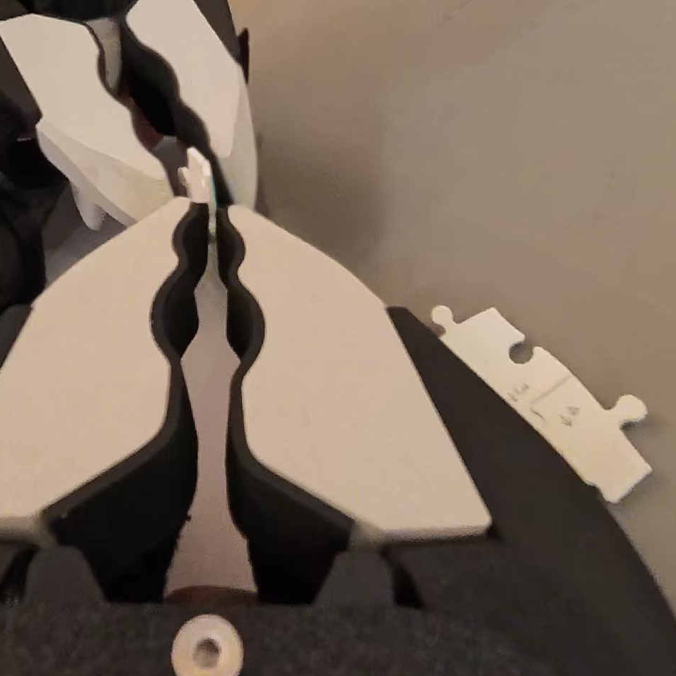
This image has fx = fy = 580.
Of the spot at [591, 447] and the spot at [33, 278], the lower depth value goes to the spot at [591, 447].
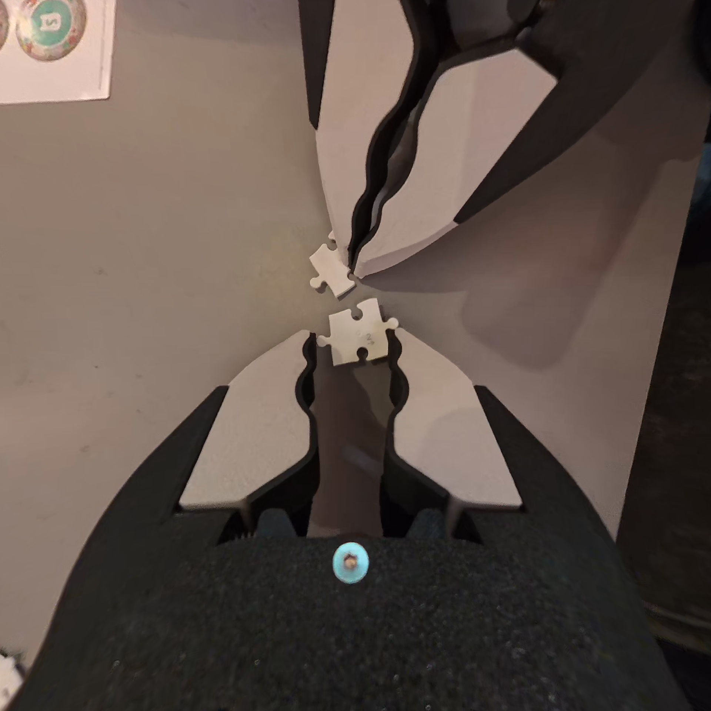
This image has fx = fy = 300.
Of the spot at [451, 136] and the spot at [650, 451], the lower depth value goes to the spot at [451, 136].
